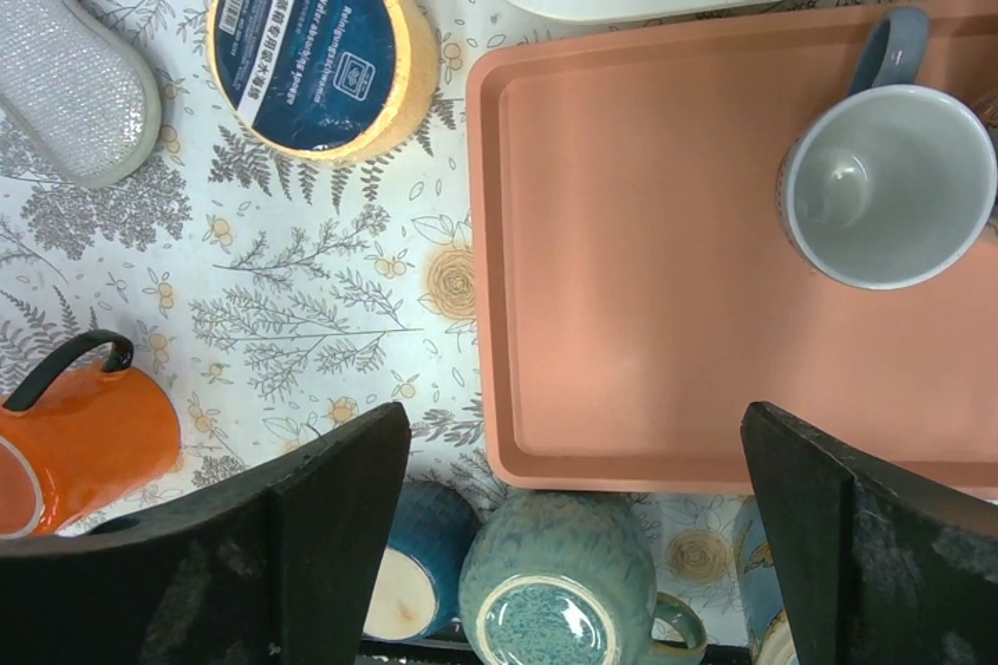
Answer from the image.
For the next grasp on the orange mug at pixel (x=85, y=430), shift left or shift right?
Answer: Easy: left.
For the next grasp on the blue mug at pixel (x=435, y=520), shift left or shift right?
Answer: Easy: left.
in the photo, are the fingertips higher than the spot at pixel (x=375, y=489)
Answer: Yes.
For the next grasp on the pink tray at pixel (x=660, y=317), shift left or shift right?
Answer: Easy: right.
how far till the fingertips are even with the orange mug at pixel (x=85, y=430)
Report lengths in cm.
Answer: I'd say 9.8 cm.
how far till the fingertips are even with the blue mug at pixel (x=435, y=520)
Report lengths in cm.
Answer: It's 6.2 cm.
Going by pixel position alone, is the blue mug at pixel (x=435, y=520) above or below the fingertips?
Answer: In the 2D image, the blue mug at pixel (x=435, y=520) is below the fingertips.
